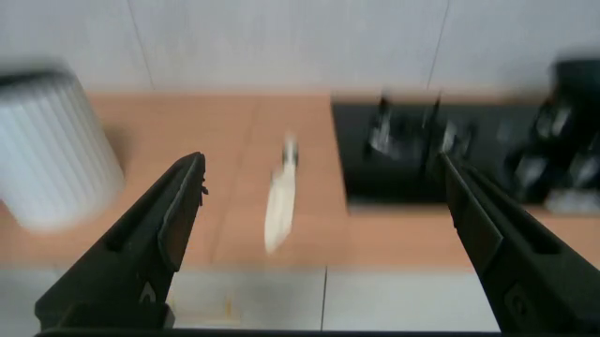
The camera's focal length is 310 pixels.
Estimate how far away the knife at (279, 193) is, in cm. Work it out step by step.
True size ≈ 3.9 cm
Opposite edges: (269, 192), (294, 196)
Apparent size = sqrt((294 - 269)^2 + (196 - 192)^2) = 25 px
Distance = focal length * true size / apparent size = 310 * 3.9 / 25 = 48.4 cm
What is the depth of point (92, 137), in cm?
44.7
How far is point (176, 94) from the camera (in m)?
0.774
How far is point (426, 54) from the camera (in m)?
0.826
